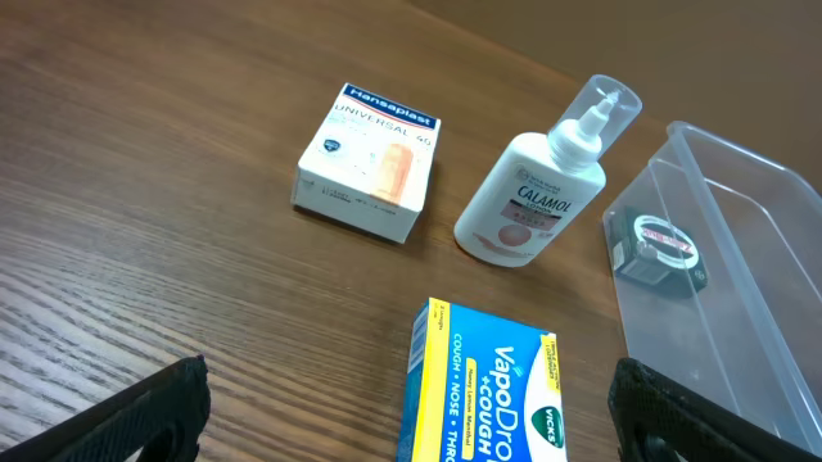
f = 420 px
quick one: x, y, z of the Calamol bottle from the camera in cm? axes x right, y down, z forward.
(7.6, -2.9, 23.9)
